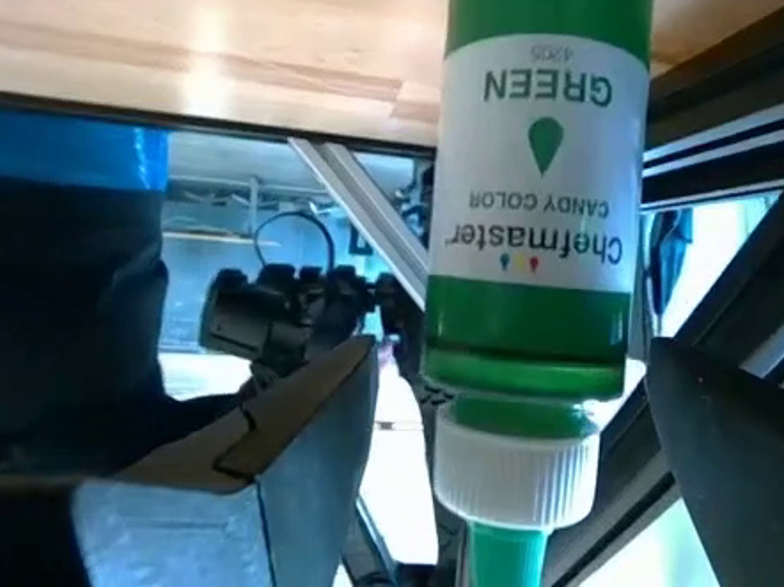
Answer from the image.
> For a grab at the centre of this view, which way should the robot correct to get the small green bottle at 534,222, left or right?
(A) left (B) right
(B) right
> If the robot must leave behind whichever item appears nearer the top of the photo, which of the small green bottle at 534,222 or the white cap at 515,481 does it take?
(A) the small green bottle (B) the white cap
(B) the white cap
> If you swept your eyes up from the bottom edge of the picture, which of the small green bottle at 534,222 or the white cap at 515,481 would you come to first?
(A) the white cap (B) the small green bottle
(A) the white cap
